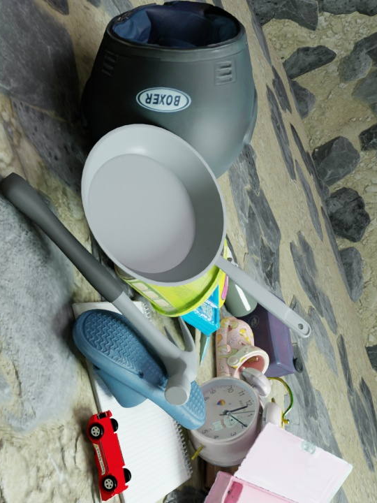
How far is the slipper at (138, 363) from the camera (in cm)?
75.7
